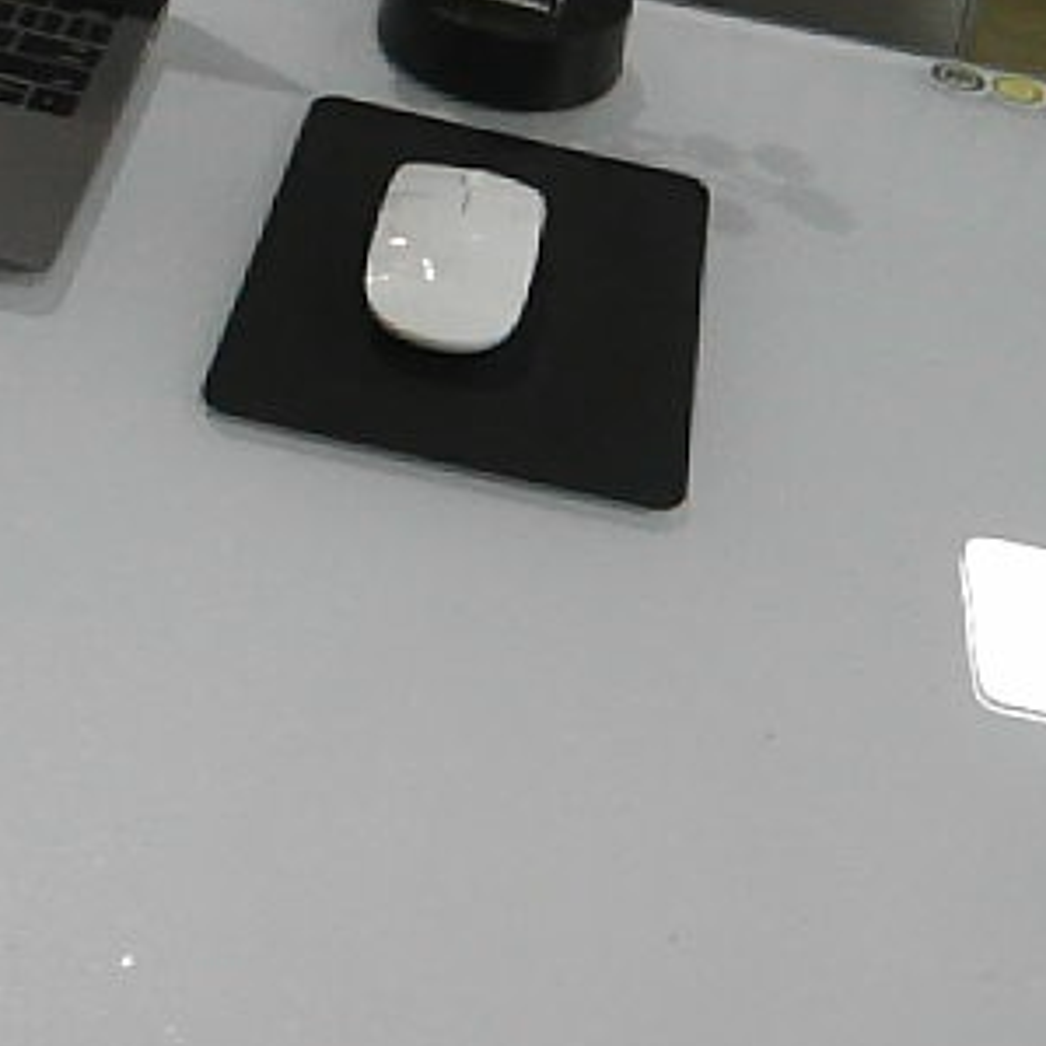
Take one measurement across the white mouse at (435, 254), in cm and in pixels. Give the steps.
Actual span: about 5.8 cm
Endpoints: (371, 238), (530, 278)
Span in pixels = sqrt((530 - 371)^2 + (278 - 238)^2) = 164 px
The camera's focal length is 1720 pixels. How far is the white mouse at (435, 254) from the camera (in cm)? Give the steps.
Depth = focal length * actual span / span in pixels = 1720 * 5.8 / 164 = 60.8 cm
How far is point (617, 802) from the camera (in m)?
0.485
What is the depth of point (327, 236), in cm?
63.6
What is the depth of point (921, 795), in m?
0.505
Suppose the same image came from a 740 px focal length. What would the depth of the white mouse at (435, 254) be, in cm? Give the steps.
Depth = focal length * actual span / span in pixels = 740 * 5.8 / 164 = 26.2 cm
